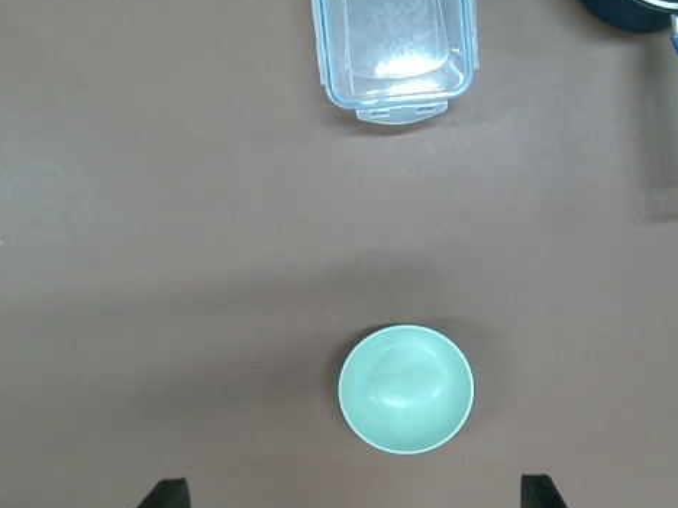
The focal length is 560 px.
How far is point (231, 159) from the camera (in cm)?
56.8
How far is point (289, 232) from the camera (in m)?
0.581
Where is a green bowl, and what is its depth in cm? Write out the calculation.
Pixel: (407, 378)
Endpoints: (338, 390), (473, 390)
Span in the image = 473 − 338 = 135 px
Real span ≈ 13.8 cm
Depth = focal length × real span ÷ span in the image = 560 × 13.8 ÷ 135 = 57.2 cm
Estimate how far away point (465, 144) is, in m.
0.565
